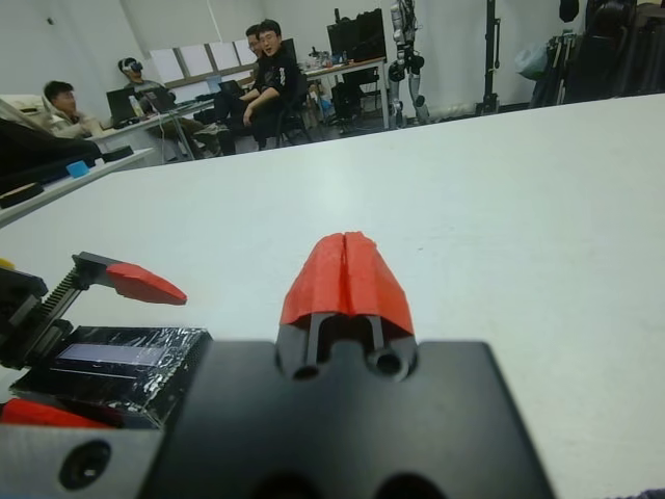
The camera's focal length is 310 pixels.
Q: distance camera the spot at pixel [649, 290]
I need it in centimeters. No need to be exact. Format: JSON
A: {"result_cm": 17}
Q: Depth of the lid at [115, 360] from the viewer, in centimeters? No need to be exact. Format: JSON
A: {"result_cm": 18}
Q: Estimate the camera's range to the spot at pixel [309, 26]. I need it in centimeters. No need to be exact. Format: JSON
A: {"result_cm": 325}
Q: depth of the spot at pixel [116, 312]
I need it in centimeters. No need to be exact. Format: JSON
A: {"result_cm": 27}
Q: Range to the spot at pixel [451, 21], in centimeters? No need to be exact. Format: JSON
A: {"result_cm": 260}
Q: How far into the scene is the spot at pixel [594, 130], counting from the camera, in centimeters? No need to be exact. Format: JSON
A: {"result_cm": 41}
